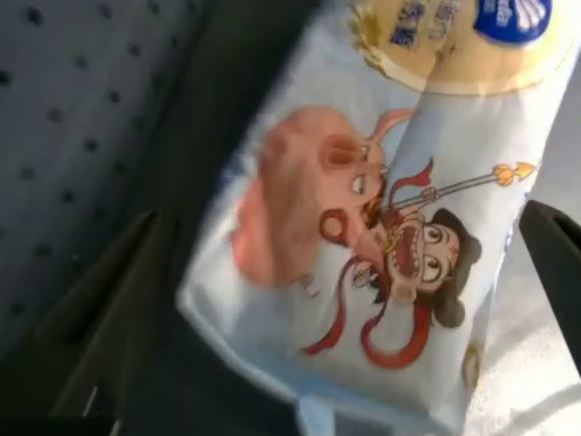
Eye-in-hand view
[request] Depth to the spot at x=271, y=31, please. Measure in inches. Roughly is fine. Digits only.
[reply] 10
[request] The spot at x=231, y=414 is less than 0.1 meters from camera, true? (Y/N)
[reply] N.
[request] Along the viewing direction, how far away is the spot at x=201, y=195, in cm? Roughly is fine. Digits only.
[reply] 22
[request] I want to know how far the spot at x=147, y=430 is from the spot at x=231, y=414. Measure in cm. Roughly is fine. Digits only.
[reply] 4
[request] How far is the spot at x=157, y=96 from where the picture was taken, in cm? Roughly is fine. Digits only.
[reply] 22
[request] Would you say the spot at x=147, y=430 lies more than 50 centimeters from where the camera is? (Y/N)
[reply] N.
